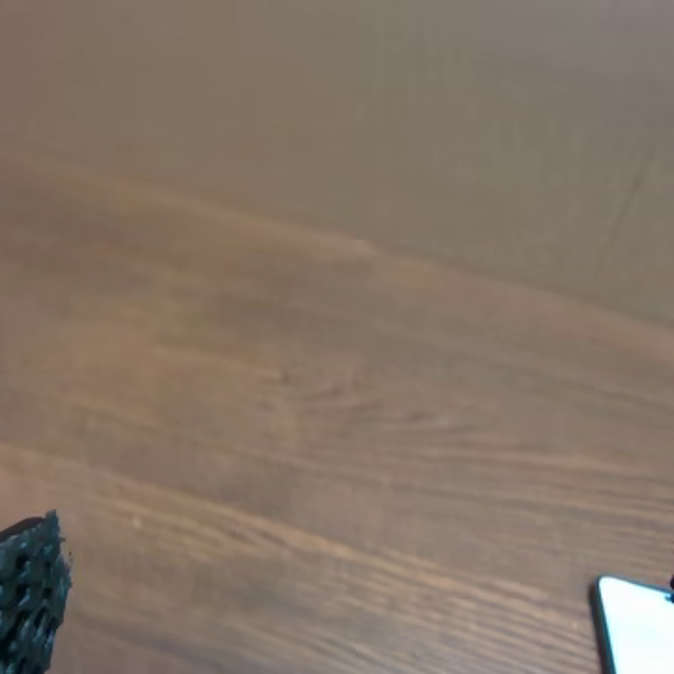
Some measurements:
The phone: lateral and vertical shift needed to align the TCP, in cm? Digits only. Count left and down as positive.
[-13.9, +18.0]
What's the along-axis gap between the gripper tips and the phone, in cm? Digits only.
12.4
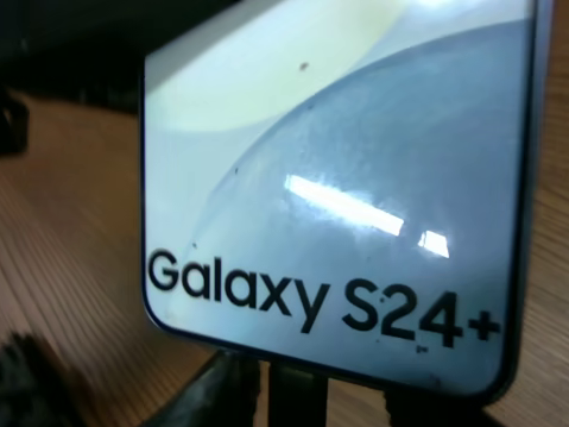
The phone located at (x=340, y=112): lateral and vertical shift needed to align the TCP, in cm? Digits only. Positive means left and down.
[-0.2, -6.0]
